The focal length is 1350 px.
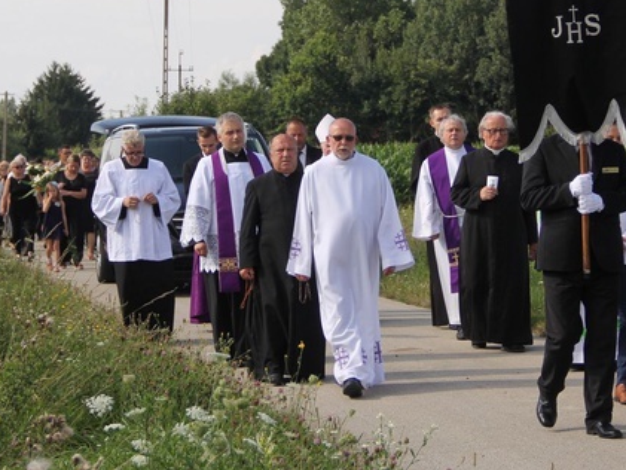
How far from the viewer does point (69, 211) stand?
22475 mm

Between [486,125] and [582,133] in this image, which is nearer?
[582,133]

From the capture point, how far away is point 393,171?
4481 centimetres

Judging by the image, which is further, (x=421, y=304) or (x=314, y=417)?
(x=421, y=304)

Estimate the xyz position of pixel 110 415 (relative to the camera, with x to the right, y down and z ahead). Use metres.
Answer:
(-1.15, 1.02, 7.76)

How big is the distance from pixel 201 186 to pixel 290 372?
203 cm

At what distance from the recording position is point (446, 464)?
24.9 feet

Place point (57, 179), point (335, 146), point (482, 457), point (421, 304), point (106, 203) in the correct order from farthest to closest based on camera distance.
point (57, 179)
point (421, 304)
point (106, 203)
point (335, 146)
point (482, 457)

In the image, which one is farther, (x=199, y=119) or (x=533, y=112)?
(x=199, y=119)

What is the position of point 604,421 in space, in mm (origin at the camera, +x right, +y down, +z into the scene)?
(1778, 1139, 8211)

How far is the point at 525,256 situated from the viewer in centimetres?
1227

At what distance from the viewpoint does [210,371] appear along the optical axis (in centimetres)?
825

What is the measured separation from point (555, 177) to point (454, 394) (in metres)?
2.21

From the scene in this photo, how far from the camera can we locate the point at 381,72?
7716 cm

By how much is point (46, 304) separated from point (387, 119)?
67743 mm

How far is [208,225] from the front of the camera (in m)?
12.0

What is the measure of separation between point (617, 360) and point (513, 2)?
2.85m

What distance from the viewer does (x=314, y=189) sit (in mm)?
10520

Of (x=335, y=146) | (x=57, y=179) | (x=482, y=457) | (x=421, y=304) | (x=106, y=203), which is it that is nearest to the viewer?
(x=482, y=457)

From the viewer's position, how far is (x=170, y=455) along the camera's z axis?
18.4ft

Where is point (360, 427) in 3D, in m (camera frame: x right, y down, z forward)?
(0.31, 1.24, 8.78)

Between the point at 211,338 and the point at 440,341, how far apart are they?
87.2 inches

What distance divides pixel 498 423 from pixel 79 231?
14988mm
